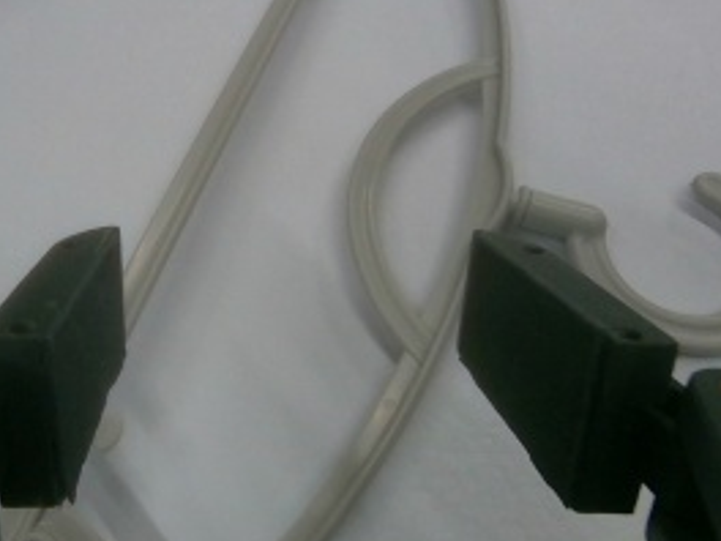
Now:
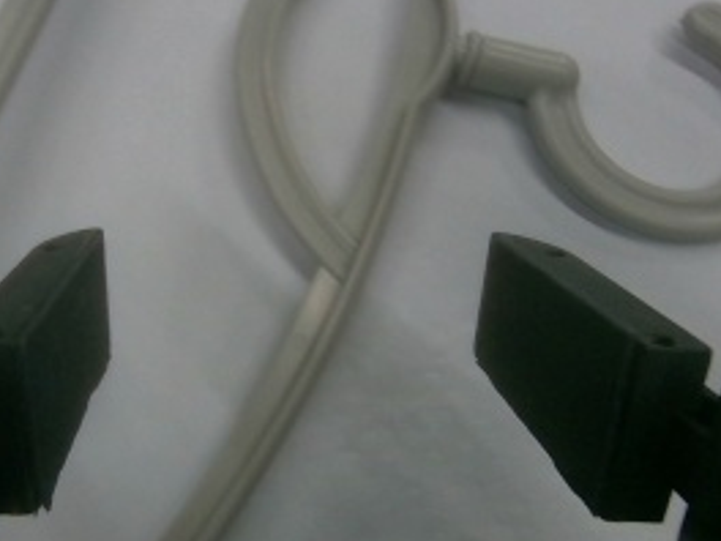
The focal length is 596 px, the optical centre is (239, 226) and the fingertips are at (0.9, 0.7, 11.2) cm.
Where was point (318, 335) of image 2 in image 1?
[402, 401]
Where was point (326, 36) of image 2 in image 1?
[414, 181]
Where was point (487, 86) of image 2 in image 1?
[535, 227]
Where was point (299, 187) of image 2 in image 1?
[386, 282]
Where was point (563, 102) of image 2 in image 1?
[594, 243]
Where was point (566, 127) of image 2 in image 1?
[596, 261]
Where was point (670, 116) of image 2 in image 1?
[682, 256]
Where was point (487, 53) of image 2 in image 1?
[534, 203]
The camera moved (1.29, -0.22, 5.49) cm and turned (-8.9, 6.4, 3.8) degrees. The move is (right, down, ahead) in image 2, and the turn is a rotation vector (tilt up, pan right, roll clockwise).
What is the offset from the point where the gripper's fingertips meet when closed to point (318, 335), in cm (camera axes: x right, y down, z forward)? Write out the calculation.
Same point in image 1: (402, 401)
Lens distortion: small
With the camera's turn undone = (402, 401) rotated by (8.9, -6.4, -3.8) degrees = (336, 293)
Disparity in y = 293 − 335 = -42 px
Pixels from centre = 293 − 226 = 67 px
Depth = (focal length × move down − pixels from centre × move ahead) ÷ disparity = (596 × (-0.22) − 67 × 5.49) ÷ (-42) = (-131.12 − 367.83) ÷ (-42) = -498.95 ÷ (-42) = 11.9 cm
Right of the camera = (x − centre x) × depth ÷ focal length = (318 − 239) × 11.9 ÷ 596 = 1.6 cm
Down from the camera = (y − centre y) × depth ÷ focal length = (335 − 226) × 11.9 ÷ 596 = 2.2 cm
From the fingertips = (right, down, depth) − fingertips = (1.6, 2.2, 11.9) − (0.9, 0.7, 11.2) = (0.7, 1.5, 0.7) cm
Between the fingers? maybe
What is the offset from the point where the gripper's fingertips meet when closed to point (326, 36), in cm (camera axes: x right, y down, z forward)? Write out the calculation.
Same point in image 1: (414, 181)
Lens distortion: small
With the camera's turn undone = (414, 181) rotated by (8.9, -6.4, -3.8) degrees = (341, 79)
Disparity in y = 79 − 36 = 43 px
Pixels from centre = 79 − 226 = -147 px
Depth = (focal length × move down − pixels from centre × move ahead) ÷ disparity = (596 × (-0.22) − (-147) × 5.49) ÷ 43 = (-131.12 − (-807.03)) ÷ 43 = 675.91 ÷ 43 = 15.7 cm
Right of the camera = (x − centre x) × depth ÷ focal length = (326 − 239) × 15.7 ÷ 596 = 2.3 cm
Down from the camera = (y − centre y) × depth ÷ focal length = (36 − 226) × 15.7 ÷ 596 = -5.0 cm
From the fingertips = (right, down, depth) − fingertips = (2.3, -5.0, 15.7) − (0.9, 0.7, 11.2) = (1.4, -5.7, 4.5) cm
Between the fingers? no
